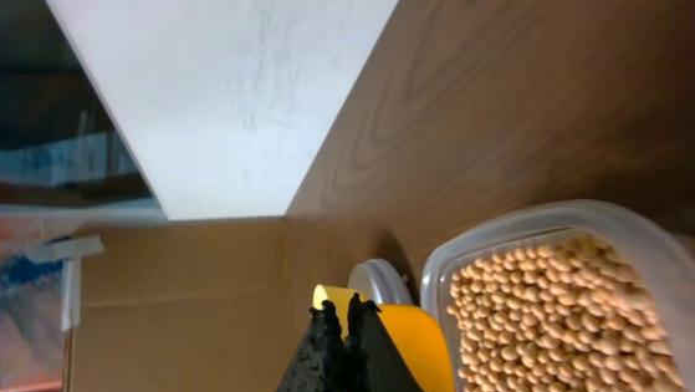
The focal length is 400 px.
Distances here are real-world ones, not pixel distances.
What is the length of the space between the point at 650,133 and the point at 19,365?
135.7cm

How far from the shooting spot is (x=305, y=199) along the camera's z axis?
0.972 metres

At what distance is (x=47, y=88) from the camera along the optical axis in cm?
92.6

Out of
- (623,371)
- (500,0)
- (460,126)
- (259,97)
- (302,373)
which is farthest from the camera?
(259,97)

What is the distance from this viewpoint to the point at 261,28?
1.515 ft

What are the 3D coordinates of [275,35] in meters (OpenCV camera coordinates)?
(-0.086, -0.192, 0.477)

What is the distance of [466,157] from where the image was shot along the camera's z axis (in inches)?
13.25

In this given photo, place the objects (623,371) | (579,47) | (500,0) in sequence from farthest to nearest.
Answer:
1. (500,0)
2. (579,47)
3. (623,371)

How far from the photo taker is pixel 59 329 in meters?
1.046

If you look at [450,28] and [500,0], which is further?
[450,28]

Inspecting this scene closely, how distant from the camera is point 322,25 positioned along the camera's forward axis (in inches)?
18.47

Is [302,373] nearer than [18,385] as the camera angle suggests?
Yes

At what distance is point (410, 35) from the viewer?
1.375 ft

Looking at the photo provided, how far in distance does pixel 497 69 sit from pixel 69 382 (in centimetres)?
124.8

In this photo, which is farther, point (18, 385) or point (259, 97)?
point (18, 385)

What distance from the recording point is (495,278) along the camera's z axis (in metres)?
0.218

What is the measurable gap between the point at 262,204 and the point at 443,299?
95.5cm

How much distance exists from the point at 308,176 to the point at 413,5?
54.9cm

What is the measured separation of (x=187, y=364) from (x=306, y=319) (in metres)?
0.396

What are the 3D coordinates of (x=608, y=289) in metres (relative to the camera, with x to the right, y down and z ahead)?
(0.105, 0.038, 0.166)

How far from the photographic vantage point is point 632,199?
204 mm

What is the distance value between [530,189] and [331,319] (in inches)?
8.69

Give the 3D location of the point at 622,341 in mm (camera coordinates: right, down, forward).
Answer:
(108, 57, 162)
